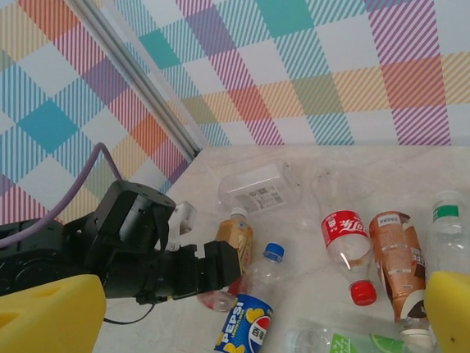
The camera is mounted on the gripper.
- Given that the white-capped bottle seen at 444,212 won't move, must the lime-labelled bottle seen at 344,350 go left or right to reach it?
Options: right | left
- right
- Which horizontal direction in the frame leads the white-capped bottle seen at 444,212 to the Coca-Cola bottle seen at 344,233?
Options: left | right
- left
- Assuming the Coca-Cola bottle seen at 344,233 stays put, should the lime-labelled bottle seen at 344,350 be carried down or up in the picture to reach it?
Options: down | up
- up
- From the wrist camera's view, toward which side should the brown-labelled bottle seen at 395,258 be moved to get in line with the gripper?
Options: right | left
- left
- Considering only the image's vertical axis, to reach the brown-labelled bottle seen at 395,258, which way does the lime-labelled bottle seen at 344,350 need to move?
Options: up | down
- up
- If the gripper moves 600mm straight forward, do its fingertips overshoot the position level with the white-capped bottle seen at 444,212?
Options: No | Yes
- Yes
